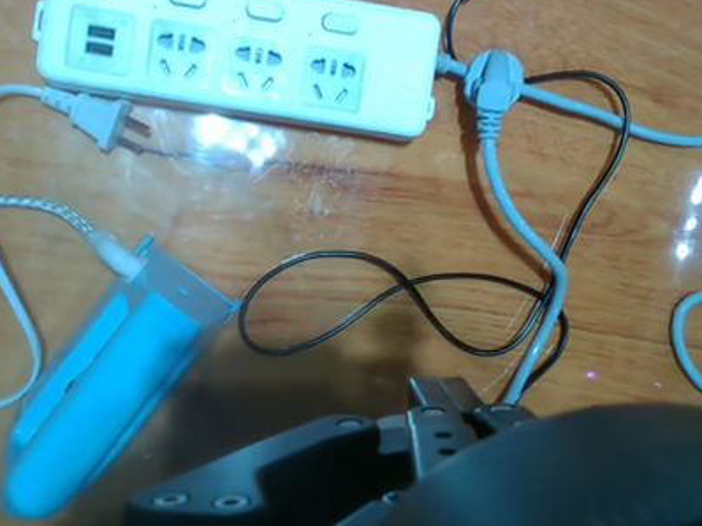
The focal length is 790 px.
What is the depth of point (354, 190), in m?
0.474
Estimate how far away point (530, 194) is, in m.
0.490
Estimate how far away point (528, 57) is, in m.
0.487
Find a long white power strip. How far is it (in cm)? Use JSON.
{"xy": [157, 34], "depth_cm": 42.9}
